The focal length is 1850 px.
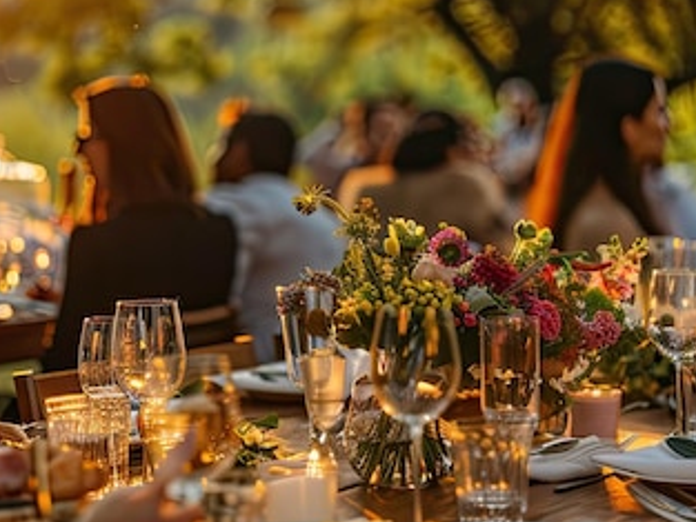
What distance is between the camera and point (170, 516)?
5.85 ft

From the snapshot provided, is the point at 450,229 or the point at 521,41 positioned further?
the point at 521,41

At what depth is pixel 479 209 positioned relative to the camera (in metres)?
7.65

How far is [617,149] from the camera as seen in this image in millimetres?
5537

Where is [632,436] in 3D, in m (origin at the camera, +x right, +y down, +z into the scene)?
(0.47, 0.29, 3.07)

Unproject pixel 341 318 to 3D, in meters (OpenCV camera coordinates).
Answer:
(-0.01, 0.08, 2.63)

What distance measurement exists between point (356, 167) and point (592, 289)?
27.6 ft

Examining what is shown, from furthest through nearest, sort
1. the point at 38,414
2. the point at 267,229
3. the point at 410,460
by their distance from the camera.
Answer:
the point at 267,229 → the point at 38,414 → the point at 410,460

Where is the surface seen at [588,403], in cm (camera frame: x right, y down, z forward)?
(39, 23, 298)

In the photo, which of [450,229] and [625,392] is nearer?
[450,229]

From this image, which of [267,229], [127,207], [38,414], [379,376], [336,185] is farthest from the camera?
[336,185]

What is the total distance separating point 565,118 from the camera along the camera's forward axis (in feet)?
18.4

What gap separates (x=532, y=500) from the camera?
252cm

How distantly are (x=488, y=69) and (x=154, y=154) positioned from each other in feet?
24.4

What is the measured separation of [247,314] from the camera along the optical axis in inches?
234

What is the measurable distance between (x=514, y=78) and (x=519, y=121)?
0.42 m

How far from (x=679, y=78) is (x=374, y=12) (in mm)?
4567

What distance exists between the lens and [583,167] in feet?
18.2

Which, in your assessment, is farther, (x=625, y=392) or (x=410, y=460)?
(x=625, y=392)

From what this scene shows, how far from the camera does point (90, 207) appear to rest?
527 centimetres

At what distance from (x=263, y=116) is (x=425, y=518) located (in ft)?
12.8

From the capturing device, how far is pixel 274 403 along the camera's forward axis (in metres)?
3.49

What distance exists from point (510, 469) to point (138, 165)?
2.93 meters
